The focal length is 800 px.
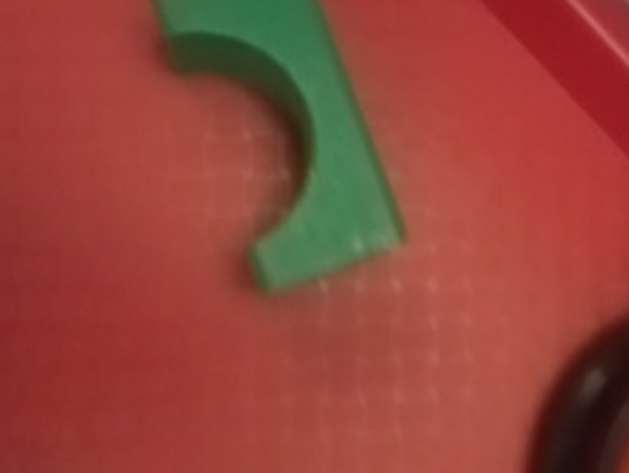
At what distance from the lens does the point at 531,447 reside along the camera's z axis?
0.18 m

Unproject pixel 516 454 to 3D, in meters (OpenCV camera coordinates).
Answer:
(0.046, 0.051, 0.179)

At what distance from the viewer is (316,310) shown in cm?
17.7

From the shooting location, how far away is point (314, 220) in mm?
148

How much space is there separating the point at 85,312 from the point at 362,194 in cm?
6.8

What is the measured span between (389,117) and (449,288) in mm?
41

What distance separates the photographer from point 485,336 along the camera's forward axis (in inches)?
7.09

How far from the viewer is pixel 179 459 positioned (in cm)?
17.4

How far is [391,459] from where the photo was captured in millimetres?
177

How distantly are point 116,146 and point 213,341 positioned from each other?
0.153ft

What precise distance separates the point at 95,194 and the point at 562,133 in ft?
0.35

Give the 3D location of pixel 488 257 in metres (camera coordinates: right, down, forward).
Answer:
(0.040, 0.005, 0.181)

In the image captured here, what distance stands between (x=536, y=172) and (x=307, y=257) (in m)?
0.07

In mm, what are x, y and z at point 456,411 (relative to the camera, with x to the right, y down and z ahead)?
(32, 40, 179)

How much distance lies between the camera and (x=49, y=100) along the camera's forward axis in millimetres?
175

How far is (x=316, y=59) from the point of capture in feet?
0.49

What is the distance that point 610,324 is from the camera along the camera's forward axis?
0.18m

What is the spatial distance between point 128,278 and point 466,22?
0.310 ft
